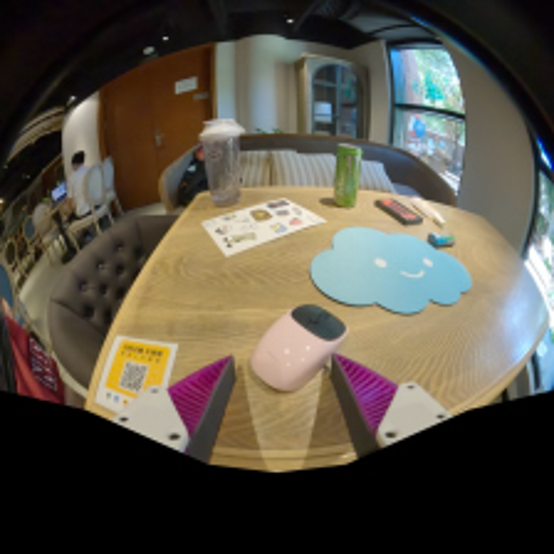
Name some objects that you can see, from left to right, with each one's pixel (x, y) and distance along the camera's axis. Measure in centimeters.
yellow QR code card: [132, 367]; 18.6 cm
clear plastic cup: [218, 139]; 37.7 cm
white sticker sheet: [238, 231]; 39.8 cm
striped cushion: [253, 164]; 126.4 cm
striped cushion: [288, 166]; 115.4 cm
pink computer mouse: [295, 347]; 17.8 cm
green can: [347, 157]; 39.8 cm
blue cloud-shaped mat: [364, 265]; 31.0 cm
white pen: [421, 206]; 49.6 cm
small blue object: [438, 241]; 34.9 cm

